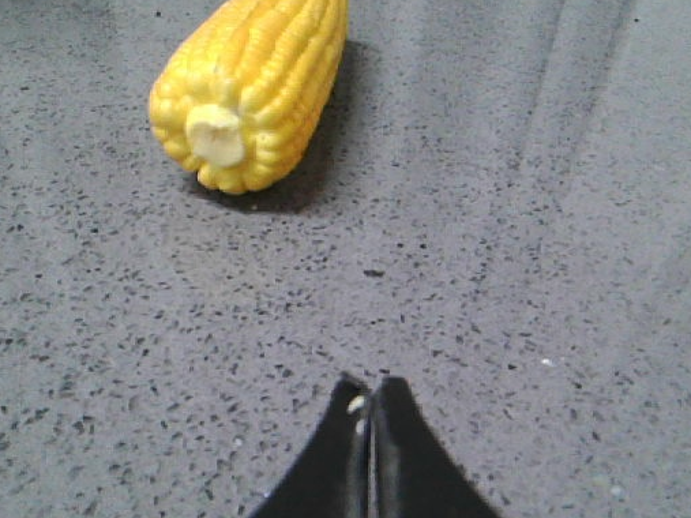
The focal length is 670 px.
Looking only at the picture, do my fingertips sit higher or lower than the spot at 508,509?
higher
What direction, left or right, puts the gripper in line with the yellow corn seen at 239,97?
left
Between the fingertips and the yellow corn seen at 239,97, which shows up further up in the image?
the yellow corn seen at 239,97
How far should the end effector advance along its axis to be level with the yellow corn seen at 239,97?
roughly 10.3 cm
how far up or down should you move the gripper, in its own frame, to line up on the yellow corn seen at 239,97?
4.2 cm up
